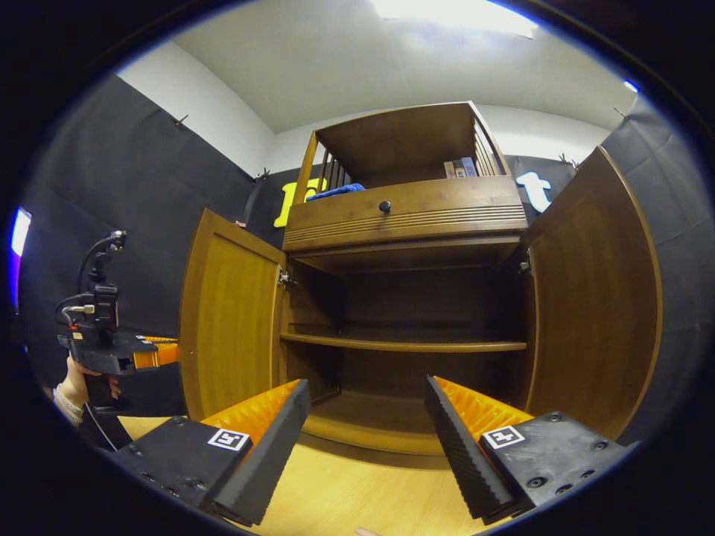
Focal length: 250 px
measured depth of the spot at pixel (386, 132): 80 cm.
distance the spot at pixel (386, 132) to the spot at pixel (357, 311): 81 cm.
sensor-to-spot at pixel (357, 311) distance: 90 cm.
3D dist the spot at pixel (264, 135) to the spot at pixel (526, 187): 243 cm.
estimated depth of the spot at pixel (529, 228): 35 cm.
